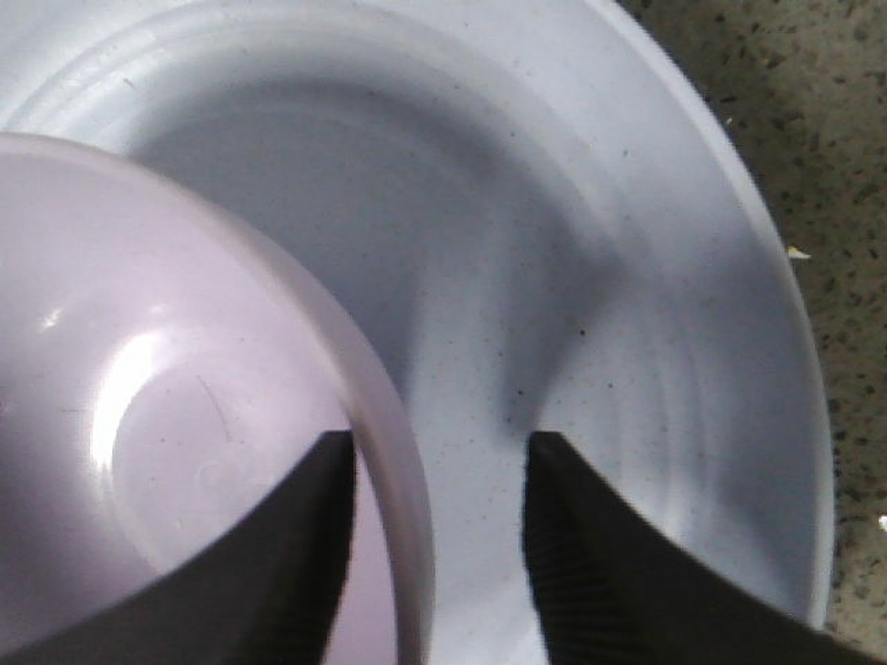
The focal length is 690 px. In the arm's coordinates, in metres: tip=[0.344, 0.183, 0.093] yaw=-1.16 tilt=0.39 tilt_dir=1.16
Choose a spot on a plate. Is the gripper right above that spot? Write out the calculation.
Plate: at (537, 222)
Where the gripper would land: (447, 477)
Gap right in the picture ≈ 0.011 m
Gap up in the picture ≈ 0.045 m
Picture right, in the arm's axes = (cos(yaw), sin(yaw)) = (cos(-1.16), sin(-1.16)) = (0.399, -0.917)
Picture up, in the arm's axes = (-sin(yaw), cos(yaw)) = (0.917, 0.399)
Move = gap right * picture right + gap up * picture up = 0.011 * (0.399, -0.917) + 0.045 * (0.917, 0.399) = (0.046, 0.008) m
New position = tip + move = (0.344, 0.183) + (0.046, 0.008) = (0.390, 0.191) m
Distance to move = sqrt(0.046^2 + 0.008^2) = 0.047 m
Lined up (within 0.02 m)? 0.047 >= 0.02, so no
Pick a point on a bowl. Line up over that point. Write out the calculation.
Bowl: at (176, 359)
Where the gripper would land: (447, 477)
Gap right in the picture ≈ -0.069 m
Gap up in the picture ≈ 0.014 m
Picture right, in the arm's axes = (cos(yaw), sin(yaw)) = (cos(-1.16), sin(-1.16)) = (0.399, -0.917)
Picture up, in the arm's axes = (-sin(yaw), cos(yaw)) = (0.917, 0.399)
Move = gap right * picture right + gap up * picture up = -0.069 * (0.399, -0.917) + 0.014 * (0.917, 0.399) = (-0.015, 0.069) m
New position = tip + move = (0.344, 0.183) + (-0.015, 0.069) = (0.329, 0.252) m
Distance to move = sqrt((-0.015)^2 + 0.069^2) = 0.071 m
Lined up to begin with (within 0.02 m)? 0.071 >= 0.02, so no
